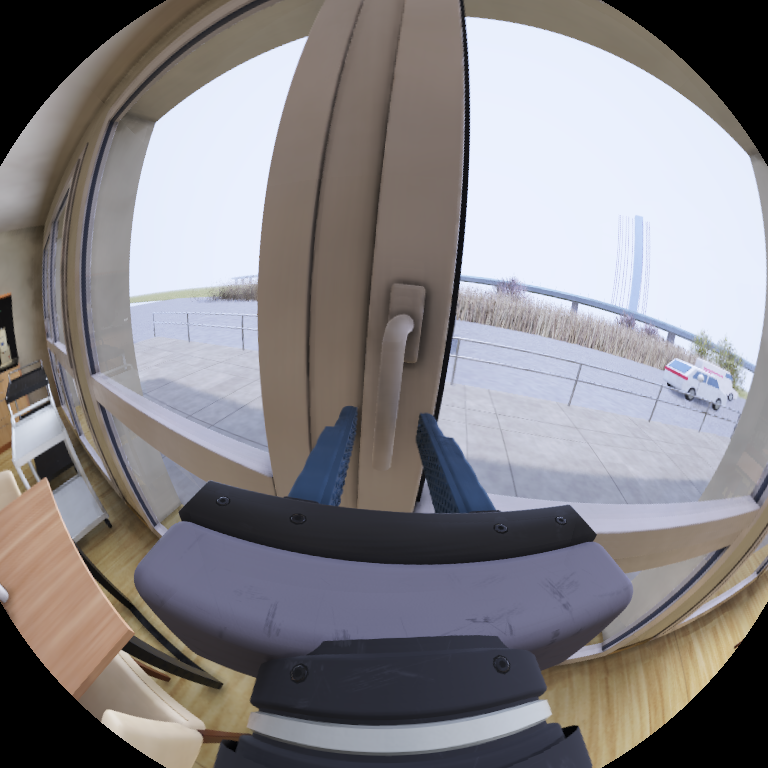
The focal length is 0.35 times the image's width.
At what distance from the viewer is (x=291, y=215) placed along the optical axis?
24.0cm

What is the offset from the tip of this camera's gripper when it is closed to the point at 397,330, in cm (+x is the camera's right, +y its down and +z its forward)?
(0.7, -7.1, -1.3)

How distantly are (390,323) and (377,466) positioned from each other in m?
0.125

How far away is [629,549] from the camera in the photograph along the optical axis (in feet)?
0.804

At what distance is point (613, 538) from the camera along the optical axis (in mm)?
247

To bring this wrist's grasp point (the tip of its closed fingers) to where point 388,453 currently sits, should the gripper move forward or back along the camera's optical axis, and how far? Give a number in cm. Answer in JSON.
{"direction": "forward", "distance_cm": 2.1}

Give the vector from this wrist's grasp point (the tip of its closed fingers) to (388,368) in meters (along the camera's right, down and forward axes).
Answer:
(0.001, -0.043, -0.008)

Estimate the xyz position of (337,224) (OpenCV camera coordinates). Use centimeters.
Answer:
(-4.8, -16.4, 23.7)

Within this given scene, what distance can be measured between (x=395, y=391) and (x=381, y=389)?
0.011 meters

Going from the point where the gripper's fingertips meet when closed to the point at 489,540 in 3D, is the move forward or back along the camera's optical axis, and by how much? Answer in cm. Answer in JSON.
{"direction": "back", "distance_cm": 14.5}

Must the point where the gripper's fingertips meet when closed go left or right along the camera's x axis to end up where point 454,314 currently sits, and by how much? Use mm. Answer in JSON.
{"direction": "right", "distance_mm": 66}

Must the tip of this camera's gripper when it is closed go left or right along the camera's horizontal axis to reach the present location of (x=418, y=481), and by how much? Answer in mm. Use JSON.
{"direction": "right", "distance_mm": 38}

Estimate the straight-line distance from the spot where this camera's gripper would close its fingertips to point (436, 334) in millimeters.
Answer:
92

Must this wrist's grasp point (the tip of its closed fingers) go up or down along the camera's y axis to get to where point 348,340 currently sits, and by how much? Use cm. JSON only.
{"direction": "up", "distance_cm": 7.7}

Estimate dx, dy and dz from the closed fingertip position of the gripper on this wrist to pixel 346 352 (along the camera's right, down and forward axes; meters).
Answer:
(-0.043, -0.065, 0.076)

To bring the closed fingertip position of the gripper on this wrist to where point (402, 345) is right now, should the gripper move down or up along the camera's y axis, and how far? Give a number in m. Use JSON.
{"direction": "up", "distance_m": 0.060}

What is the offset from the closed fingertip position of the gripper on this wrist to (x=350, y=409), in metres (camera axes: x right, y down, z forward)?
(-0.027, -0.013, -0.014)

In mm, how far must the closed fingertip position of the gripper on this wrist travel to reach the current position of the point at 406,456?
94

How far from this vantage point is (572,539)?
2.24 inches
